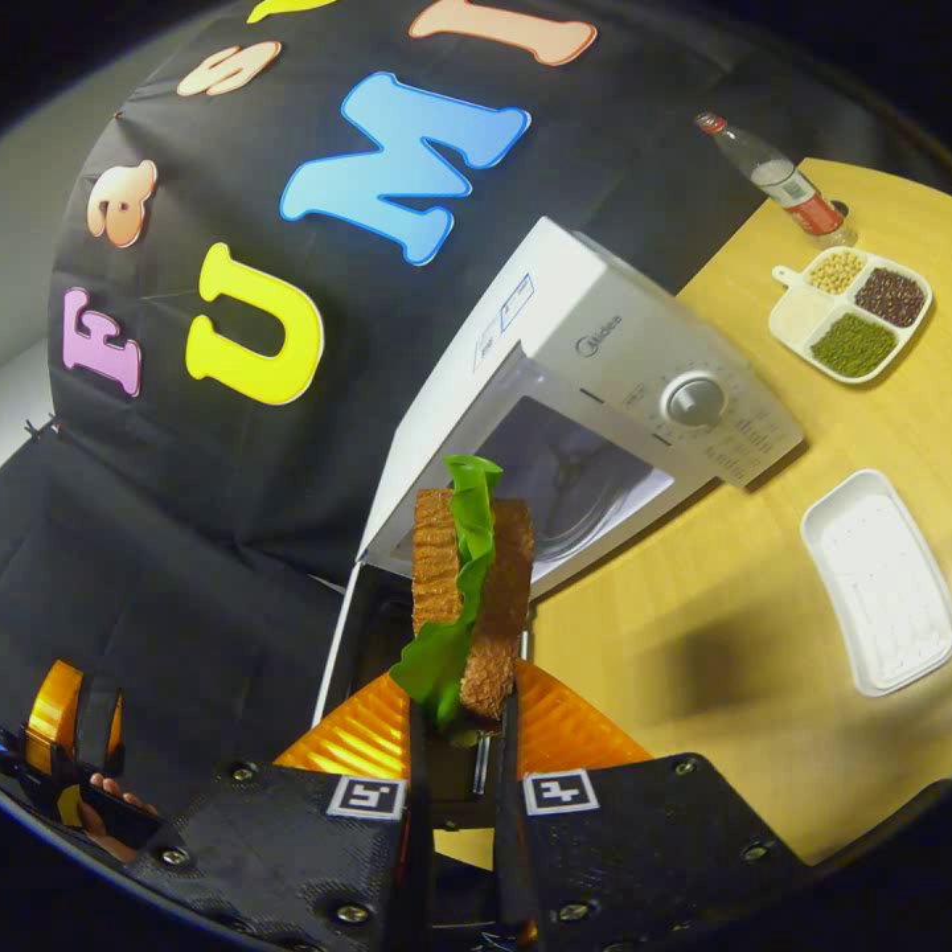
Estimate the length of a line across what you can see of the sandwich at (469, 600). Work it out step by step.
True size ~ 3.5 cm
Endpoints: (412, 592), (526, 609)
Apparent size = sqrt((526 - 412)**2 + (609 - 592)**2) = 115 px
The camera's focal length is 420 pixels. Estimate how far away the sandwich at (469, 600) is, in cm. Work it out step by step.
Depth = focal length * true size / apparent size = 420 * 3.5 / 115 = 12.8 cm
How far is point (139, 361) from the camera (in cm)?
70.0
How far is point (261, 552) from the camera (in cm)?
104.5
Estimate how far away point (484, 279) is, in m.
0.561
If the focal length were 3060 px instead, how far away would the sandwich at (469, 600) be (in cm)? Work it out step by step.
Depth = focal length * true size / apparent size = 3060 * 3.5 / 115 = 93.1 cm
